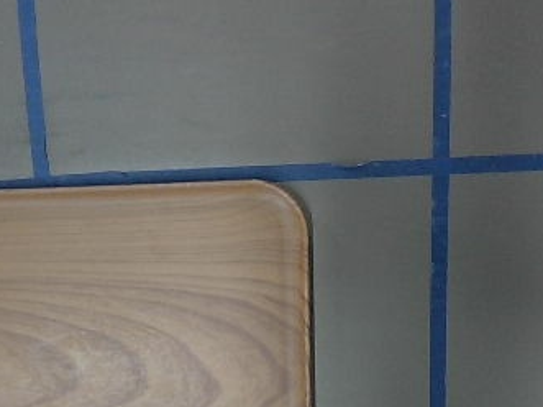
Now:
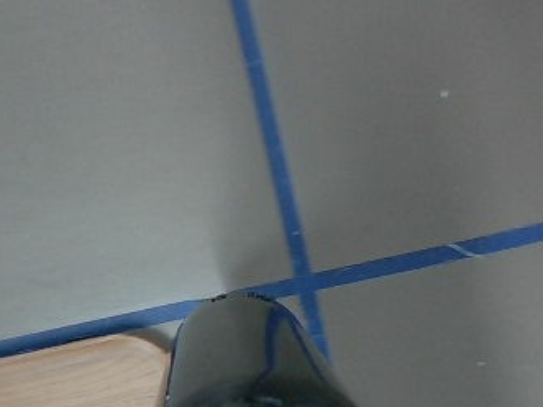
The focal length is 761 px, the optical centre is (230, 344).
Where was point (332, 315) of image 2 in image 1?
[458, 201]
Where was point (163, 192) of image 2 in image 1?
[325, 53]
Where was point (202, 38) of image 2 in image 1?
out of view
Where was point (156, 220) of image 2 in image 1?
[313, 79]
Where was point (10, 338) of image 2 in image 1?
[147, 169]
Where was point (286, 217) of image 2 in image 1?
[436, 99]
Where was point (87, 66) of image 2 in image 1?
out of view
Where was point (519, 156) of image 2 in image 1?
out of view
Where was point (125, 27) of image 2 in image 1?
out of view
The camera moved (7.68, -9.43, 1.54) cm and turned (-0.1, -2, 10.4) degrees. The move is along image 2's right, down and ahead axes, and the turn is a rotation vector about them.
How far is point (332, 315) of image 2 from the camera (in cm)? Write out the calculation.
Same point in image 1: (458, 201)
Lens distortion: small
Without the rotation = (458, 201) rotated by (0.1, 2, -10.4) degrees = (457, 156)
Shift in y = 156 - 315 = -159 px
Pixels from centre = 156 - 344 = -188 px
Depth = (focal length * move down - pixels from centre * move ahead) / shift = (761 * (-9.43) - (-188) * 1.54) / (-159) = (-7176.23 - (-289.52)) / (-159) = -6886.71 / (-159) = 43.3 cm
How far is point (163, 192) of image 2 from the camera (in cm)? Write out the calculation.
Same point in image 1: (325, 53)
Lens distortion: small
Without the rotation = (325, 53) rotated by (0.1, 2, -10.4) degrees = (297, 36)
Shift in y = 36 - 192 = -156 px
Pixels from centre = 36 - 344 = -308 px
Depth = (focal length * move down - pixels from centre * move ahead) / shift = (761 * (-9.43) - (-308) * 1.54) / (-156) = (-7176.23 - (-474.32)) / (-156) = -6701.91 / (-156) = 43.0 cm
